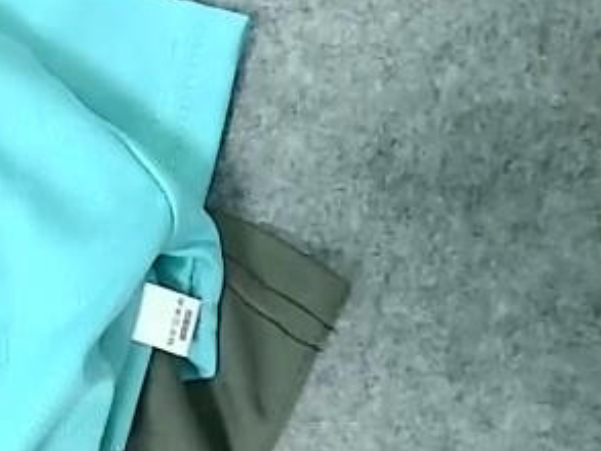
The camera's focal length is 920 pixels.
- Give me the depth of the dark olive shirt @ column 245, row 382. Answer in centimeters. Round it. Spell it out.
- twenty-one centimetres
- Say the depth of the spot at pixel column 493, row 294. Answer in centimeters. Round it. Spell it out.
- twenty-two centimetres
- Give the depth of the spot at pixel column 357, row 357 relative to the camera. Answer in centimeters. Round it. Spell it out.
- twenty-two centimetres
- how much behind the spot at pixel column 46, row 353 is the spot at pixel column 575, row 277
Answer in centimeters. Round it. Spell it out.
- five centimetres
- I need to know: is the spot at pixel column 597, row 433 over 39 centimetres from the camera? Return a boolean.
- false
